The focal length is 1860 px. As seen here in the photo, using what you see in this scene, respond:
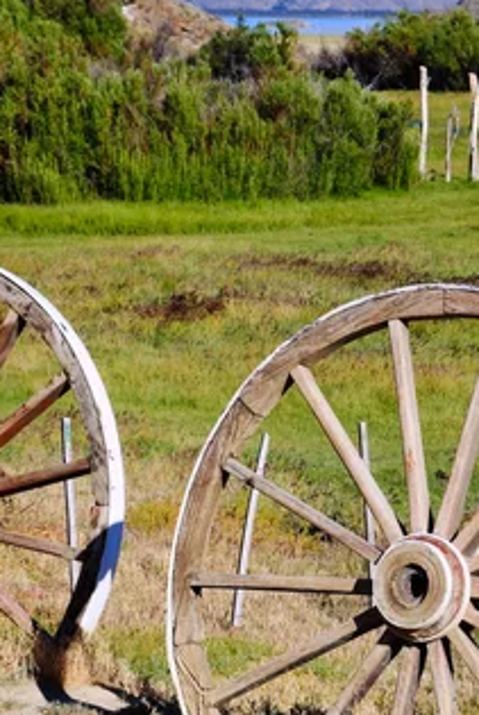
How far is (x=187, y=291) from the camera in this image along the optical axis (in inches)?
1157

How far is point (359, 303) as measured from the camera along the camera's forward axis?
8948 millimetres

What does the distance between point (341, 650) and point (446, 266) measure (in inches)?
766

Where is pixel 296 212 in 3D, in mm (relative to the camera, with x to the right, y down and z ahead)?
(1334, -3417, 43601)

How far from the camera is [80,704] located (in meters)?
9.93

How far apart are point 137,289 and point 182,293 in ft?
4.31

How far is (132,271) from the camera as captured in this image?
3181 cm

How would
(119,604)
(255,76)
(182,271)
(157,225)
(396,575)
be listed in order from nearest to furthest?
(396,575)
(119,604)
(182,271)
(157,225)
(255,76)

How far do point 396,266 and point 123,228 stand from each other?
35.8 feet

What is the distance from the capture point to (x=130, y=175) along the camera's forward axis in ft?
149

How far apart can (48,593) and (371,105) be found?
117 ft

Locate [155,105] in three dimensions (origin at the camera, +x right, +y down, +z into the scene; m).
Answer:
(-2.09, -6.27, 46.14)

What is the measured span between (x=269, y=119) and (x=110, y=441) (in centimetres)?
3752

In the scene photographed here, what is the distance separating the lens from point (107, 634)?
1197 centimetres

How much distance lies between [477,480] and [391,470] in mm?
844

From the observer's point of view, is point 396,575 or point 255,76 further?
point 255,76

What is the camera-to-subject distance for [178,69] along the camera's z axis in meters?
49.0

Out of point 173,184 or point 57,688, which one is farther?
point 173,184

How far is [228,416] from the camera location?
9.19 metres

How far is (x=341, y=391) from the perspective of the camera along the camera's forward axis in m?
22.0

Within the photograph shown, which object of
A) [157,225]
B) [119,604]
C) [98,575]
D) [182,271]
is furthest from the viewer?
[157,225]

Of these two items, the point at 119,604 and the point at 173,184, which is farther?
the point at 173,184

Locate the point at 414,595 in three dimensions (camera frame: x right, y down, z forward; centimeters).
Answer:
(79, 108, 843)
